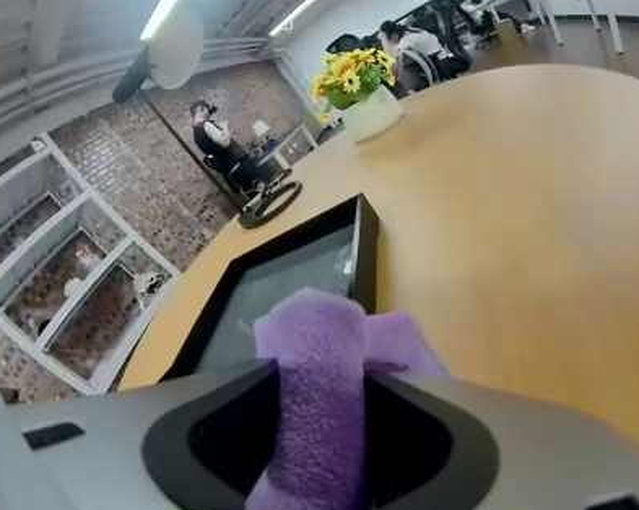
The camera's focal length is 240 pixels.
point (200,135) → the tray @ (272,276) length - 257 cm
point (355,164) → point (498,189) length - 28 cm
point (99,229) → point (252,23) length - 417 cm
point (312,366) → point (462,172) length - 22 cm
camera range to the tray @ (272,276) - 29 cm
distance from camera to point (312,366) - 10 cm
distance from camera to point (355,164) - 42 cm
